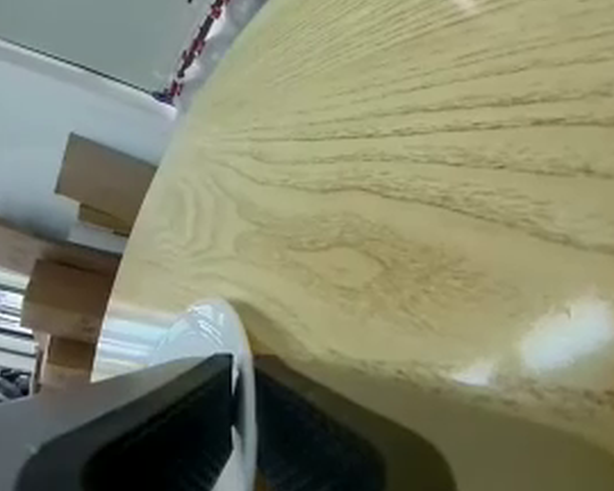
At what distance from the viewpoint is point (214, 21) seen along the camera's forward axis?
54.76 inches

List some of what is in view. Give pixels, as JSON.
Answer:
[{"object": "plate", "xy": [212, 333]}]

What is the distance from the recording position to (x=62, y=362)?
198.5 centimetres

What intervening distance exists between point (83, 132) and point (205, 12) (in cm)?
97.5

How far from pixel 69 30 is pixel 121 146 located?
719 mm

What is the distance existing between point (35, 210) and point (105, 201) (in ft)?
1.779

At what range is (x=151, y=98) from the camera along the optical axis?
5.520 ft

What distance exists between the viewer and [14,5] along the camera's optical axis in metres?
1.058

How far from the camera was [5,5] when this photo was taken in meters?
1.035

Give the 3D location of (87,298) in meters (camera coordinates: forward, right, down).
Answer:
(1.960, -1.404, 0.389)

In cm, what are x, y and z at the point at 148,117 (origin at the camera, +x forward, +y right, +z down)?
(167.5, -86.4, -70.6)

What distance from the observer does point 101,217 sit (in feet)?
6.741

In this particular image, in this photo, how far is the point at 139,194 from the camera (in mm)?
1998

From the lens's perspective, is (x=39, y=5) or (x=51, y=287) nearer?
(x=39, y=5)

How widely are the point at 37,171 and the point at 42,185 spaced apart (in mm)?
108

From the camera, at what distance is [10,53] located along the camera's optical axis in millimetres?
1201
